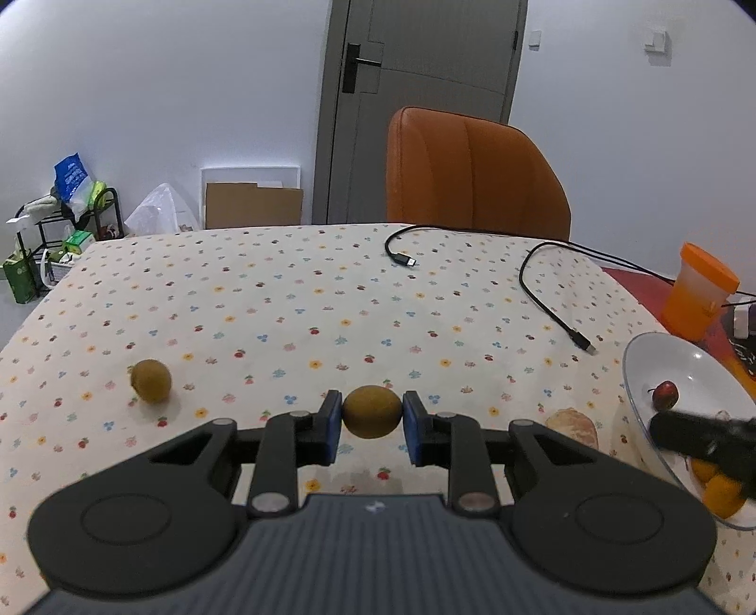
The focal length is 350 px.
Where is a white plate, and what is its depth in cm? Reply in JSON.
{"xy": [655, 357], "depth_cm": 23.5}
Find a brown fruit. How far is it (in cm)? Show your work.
Position in the image: (371, 410)
Endpoints: (372, 385), (372, 438)
Span in pixels = 438 − 385 = 53 px
True span ≈ 2.1 cm
Distance from the camera = focal length × true span ÷ span in pixels = 350 × 2.1 ÷ 53 = 13.9 cm
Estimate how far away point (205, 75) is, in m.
1.105
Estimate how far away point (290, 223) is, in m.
1.510
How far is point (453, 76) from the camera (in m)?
1.284
